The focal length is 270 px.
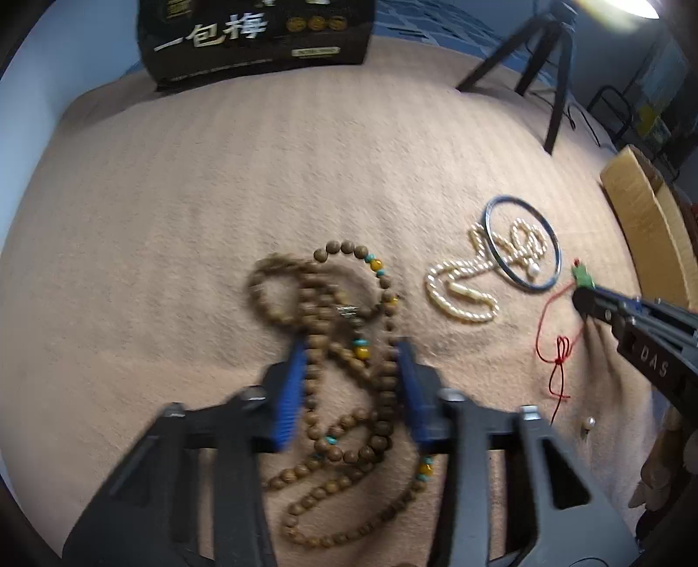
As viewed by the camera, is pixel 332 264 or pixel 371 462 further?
pixel 332 264

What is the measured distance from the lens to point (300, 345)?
4.16 inches

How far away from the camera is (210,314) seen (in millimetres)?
114

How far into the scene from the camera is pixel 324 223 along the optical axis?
13.8 cm

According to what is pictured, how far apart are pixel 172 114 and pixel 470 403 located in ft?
0.952

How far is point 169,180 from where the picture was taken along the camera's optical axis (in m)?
0.142

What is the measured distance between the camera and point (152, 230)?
128 mm

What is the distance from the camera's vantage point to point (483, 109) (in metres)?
0.211

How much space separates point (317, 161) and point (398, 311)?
10.2 centimetres

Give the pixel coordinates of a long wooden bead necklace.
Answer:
(345, 393)

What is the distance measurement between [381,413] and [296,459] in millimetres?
42

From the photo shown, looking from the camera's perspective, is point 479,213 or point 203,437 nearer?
point 203,437

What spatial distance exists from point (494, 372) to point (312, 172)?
150mm

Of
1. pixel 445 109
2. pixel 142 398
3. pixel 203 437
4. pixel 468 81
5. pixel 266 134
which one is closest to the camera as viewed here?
pixel 203 437

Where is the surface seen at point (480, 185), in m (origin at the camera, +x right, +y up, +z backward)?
(0.090, 0.061, -0.162)

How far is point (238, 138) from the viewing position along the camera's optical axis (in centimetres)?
16.0

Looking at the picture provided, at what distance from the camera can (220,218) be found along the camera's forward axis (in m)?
0.134

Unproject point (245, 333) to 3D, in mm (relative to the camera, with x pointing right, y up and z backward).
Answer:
(-47, -26, -113)
